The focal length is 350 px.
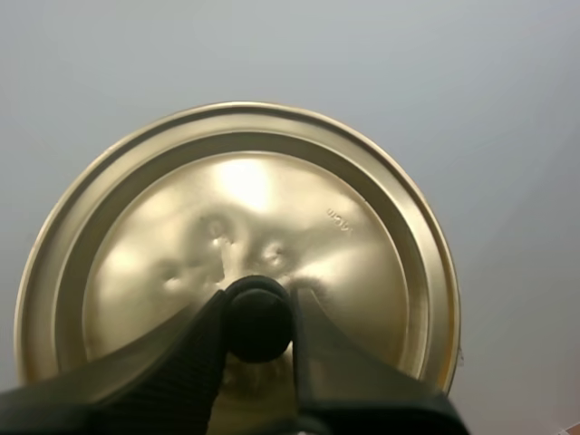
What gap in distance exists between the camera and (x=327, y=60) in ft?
1.324

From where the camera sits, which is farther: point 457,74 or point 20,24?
point 457,74

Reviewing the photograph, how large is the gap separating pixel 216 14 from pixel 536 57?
0.397 metres

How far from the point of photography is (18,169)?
366 millimetres

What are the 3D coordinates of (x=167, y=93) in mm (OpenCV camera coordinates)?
(-142, -135, 384)

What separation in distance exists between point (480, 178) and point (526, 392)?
358mm

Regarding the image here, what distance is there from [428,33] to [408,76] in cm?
5.7

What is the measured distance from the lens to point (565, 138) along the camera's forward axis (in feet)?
1.527

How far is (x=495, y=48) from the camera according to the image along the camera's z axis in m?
0.431

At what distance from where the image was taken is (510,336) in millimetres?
512

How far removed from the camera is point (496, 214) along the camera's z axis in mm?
464

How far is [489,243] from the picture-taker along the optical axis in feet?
1.544

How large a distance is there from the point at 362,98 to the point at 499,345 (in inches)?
16.01

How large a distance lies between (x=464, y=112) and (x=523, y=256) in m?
0.220

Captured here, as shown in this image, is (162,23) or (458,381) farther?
(458,381)

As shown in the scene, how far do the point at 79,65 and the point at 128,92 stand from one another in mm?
55

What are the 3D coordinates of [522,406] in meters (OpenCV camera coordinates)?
(0.353, 0.297, 0.546)

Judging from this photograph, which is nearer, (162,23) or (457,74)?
(162,23)

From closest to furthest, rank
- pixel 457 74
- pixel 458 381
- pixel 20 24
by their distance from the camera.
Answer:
pixel 20 24 → pixel 457 74 → pixel 458 381

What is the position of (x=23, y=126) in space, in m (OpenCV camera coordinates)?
(-0.286, -0.094, 0.364)

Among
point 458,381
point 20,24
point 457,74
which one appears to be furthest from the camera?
point 458,381

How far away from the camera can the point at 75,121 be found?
0.373m

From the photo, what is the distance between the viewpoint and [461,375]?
50.4 cm
